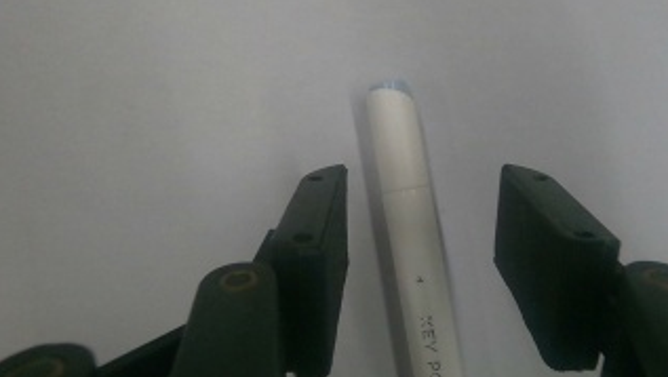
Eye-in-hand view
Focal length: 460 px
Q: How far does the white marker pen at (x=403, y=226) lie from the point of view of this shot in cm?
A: 11.4cm
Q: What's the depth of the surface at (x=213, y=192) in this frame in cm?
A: 12.4cm
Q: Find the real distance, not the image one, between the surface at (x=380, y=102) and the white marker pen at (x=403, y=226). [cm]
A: 3.2cm
